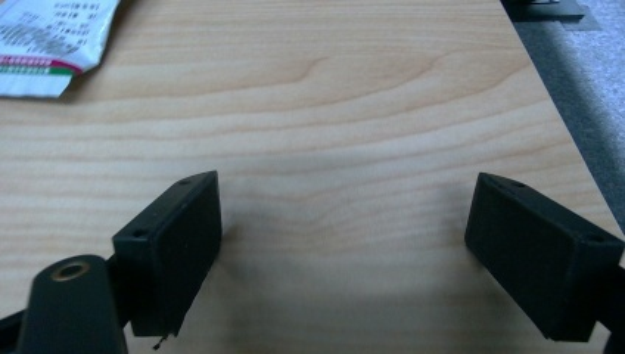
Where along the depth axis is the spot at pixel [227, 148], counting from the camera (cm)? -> 12.0 cm
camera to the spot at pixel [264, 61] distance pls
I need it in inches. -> 5.5 in
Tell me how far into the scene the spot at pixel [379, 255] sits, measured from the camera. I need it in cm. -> 10.3 cm
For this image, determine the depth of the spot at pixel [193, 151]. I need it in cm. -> 12.0 cm
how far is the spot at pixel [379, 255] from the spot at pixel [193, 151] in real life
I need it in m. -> 0.076 m
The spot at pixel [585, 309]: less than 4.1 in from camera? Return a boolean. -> true
